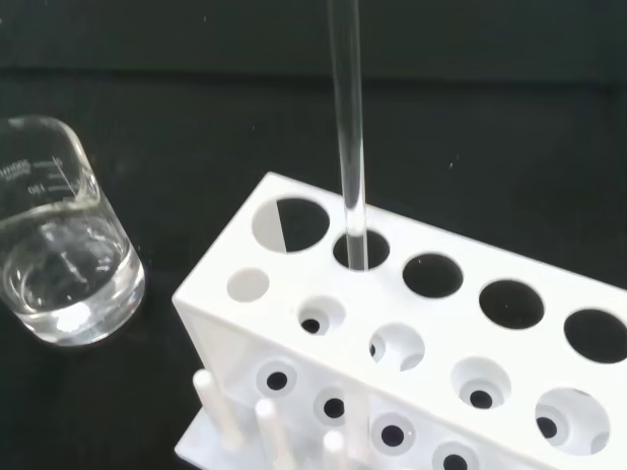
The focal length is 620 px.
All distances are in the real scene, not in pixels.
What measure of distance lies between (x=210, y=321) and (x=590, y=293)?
0.134 m

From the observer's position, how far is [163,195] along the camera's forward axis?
1.244 ft

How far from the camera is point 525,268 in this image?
0.222m

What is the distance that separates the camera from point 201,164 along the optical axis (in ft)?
1.291

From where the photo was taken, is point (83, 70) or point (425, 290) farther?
point (83, 70)

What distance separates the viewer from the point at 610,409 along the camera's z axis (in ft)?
0.614

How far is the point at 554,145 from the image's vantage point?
379mm

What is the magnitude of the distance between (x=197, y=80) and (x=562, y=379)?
33.8cm

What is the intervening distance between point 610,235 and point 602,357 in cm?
7.6

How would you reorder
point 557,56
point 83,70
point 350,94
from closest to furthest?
1. point 350,94
2. point 557,56
3. point 83,70

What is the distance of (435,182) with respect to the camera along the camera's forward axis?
0.368m

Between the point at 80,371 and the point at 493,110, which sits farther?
the point at 493,110

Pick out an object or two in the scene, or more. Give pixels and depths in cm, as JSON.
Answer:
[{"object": "rack", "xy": [437, 327], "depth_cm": 21.0}, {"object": "rod", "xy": [346, 133], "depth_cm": 19.4}]

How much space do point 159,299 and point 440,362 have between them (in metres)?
0.179

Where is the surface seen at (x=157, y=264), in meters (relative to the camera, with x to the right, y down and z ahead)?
(-0.087, 0.016, 0.347)

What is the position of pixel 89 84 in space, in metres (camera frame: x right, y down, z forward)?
(-0.162, -0.109, 0.454)

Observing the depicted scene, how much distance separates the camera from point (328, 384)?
288 mm

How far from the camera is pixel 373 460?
10.35 inches
